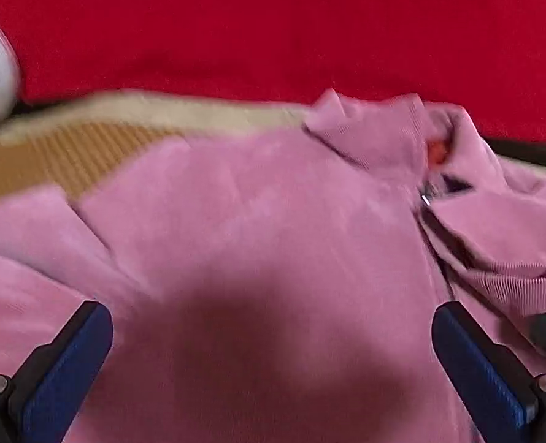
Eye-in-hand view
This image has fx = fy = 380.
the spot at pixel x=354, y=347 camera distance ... 0.210 metres
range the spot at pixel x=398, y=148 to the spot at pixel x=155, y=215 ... 0.198 metres
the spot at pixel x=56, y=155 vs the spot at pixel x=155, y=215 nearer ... The spot at pixel x=155, y=215
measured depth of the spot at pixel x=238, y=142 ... 0.327 metres
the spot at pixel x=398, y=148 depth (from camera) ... 0.296 metres
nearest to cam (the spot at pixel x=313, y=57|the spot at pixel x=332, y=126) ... The spot at pixel x=332, y=126
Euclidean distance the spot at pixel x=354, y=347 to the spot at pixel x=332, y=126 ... 0.187 metres
